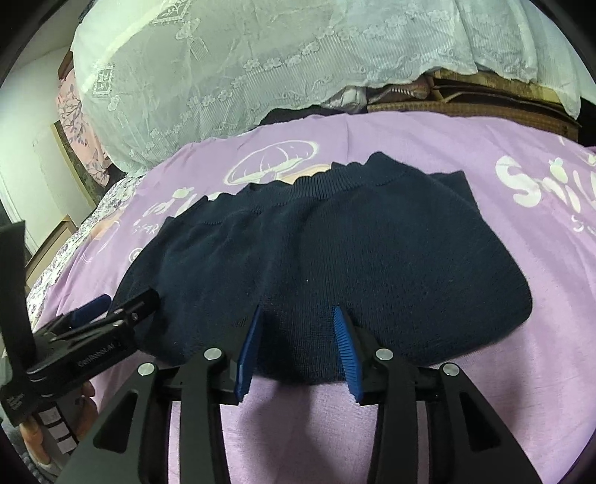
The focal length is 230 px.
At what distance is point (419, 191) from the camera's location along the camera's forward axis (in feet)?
0.558

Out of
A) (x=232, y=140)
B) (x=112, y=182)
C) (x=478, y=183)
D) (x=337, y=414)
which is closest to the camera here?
(x=337, y=414)

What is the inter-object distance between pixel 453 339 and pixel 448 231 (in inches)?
2.95

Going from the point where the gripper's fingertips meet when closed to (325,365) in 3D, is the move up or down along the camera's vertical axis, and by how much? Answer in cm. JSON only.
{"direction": "down", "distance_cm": 2.0}

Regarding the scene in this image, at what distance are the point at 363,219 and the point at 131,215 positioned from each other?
20.37 inches

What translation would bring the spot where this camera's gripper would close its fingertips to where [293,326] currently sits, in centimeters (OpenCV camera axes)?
(-0.4, 0.5, -0.5)

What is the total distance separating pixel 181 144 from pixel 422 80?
78.1 centimetres

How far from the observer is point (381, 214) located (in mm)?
166

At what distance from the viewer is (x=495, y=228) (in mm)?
136

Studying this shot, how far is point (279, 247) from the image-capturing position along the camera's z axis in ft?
0.562

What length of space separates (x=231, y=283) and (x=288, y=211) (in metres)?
0.081

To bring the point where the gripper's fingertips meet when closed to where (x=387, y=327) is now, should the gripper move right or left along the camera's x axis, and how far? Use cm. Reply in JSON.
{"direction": "right", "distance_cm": 4.4}

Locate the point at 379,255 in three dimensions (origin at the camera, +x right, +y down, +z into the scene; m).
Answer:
(0.051, 0.002, 0.140)

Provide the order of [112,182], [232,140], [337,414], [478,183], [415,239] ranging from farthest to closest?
[112,182]
[232,140]
[478,183]
[415,239]
[337,414]

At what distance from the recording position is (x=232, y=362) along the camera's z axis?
0.073 metres

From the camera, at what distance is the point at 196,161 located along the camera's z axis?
0.474 meters

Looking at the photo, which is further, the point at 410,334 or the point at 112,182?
the point at 112,182

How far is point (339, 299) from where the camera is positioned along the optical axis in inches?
5.03

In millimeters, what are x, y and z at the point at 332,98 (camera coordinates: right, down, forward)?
(83, -390, 481)

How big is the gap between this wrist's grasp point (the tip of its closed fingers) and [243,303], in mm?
40

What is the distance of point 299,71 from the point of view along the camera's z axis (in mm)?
450

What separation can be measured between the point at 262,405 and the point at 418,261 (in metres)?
0.123

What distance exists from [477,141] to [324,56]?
0.419 meters

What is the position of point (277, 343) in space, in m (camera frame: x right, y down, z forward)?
(-0.012, 0.050, 0.119)

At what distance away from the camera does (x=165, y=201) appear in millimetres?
379

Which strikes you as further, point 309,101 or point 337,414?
point 309,101

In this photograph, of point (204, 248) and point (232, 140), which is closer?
point (204, 248)
